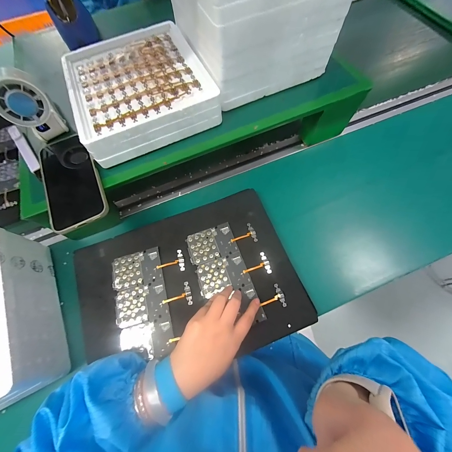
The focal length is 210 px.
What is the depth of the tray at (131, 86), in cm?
35.2
